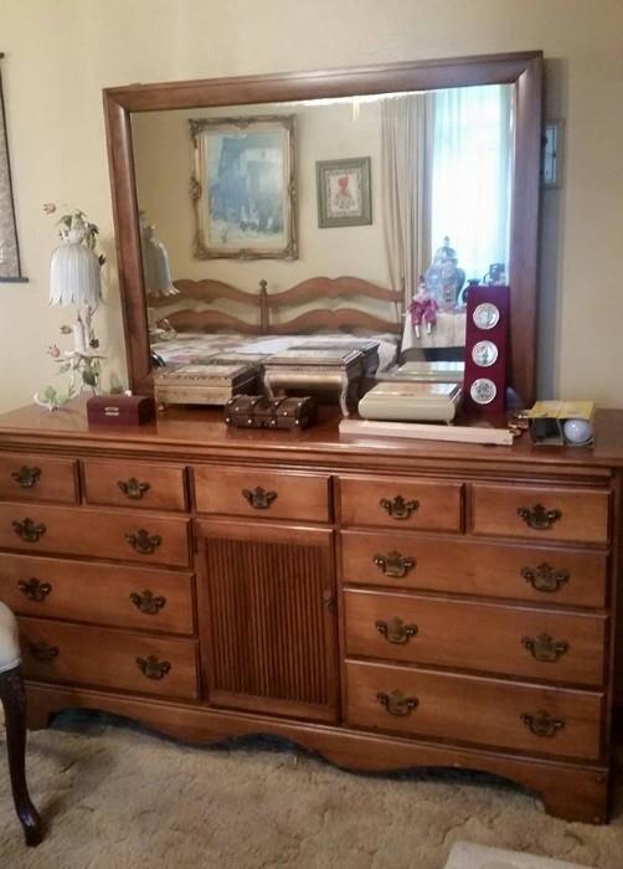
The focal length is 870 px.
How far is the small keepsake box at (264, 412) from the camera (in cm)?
224.4
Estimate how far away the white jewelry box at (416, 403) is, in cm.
213.9
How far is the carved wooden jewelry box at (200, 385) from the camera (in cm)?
246.3
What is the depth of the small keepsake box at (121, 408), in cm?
236.7
